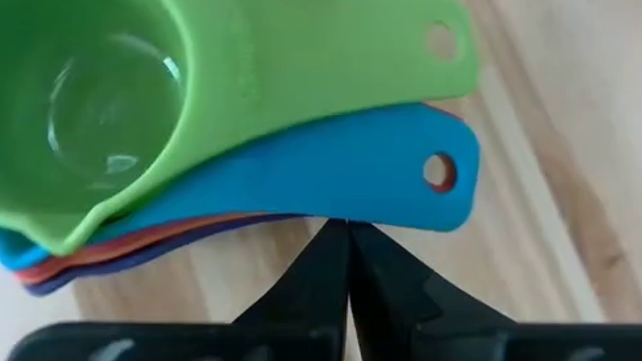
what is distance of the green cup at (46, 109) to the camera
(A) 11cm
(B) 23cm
(A) 11cm
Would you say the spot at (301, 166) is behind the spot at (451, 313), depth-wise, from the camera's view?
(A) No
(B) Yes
(B) Yes
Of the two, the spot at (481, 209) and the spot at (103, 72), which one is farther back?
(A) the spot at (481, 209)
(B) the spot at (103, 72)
(A) the spot at (481, 209)
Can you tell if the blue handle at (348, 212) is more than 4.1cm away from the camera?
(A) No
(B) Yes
(B) Yes
